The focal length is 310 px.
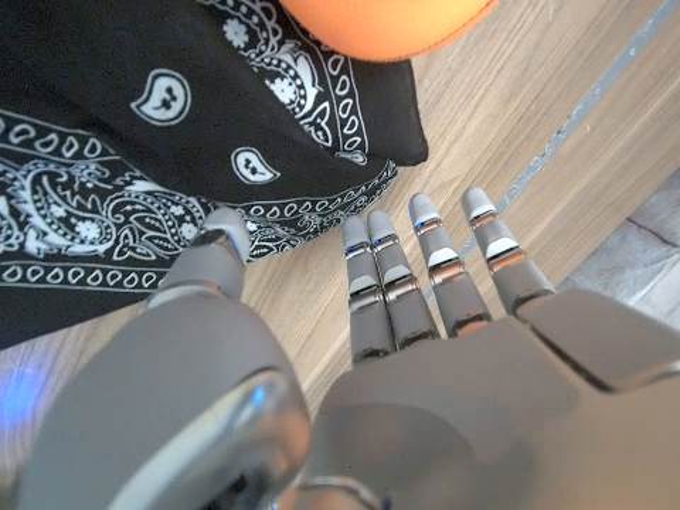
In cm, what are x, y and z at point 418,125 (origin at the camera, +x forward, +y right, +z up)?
(20.4, 5.3, 7.8)

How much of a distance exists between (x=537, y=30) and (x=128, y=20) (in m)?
0.252

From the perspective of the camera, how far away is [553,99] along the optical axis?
260 mm

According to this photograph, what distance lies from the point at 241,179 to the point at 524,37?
22.2cm

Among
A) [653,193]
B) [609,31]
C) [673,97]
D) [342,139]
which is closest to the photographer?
[342,139]

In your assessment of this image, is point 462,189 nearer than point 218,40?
No

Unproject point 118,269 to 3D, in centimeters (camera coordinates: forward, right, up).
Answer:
(22.4, -14.1, -0.9)

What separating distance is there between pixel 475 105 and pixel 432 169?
5.5 centimetres

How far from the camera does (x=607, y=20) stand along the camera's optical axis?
230 mm

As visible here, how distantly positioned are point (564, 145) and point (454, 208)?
0.131 metres

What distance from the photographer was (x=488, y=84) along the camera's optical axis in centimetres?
23.3

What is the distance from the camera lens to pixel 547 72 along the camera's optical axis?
242 mm

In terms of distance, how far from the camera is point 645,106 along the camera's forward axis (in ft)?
0.991

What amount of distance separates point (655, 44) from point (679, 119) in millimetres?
140

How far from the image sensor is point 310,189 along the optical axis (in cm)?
18.5

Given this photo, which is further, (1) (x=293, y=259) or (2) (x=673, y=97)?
(2) (x=673, y=97)

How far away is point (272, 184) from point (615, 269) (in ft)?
1.703

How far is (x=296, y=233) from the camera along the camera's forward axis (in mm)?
220

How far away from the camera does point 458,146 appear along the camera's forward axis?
0.847ft

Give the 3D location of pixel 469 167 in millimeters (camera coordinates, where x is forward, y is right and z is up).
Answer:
(275, 119, 73)

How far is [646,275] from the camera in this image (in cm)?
39.4

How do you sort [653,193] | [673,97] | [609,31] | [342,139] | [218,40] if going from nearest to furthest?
1. [218,40]
2. [342,139]
3. [609,31]
4. [673,97]
5. [653,193]

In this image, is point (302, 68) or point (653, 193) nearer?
point (302, 68)
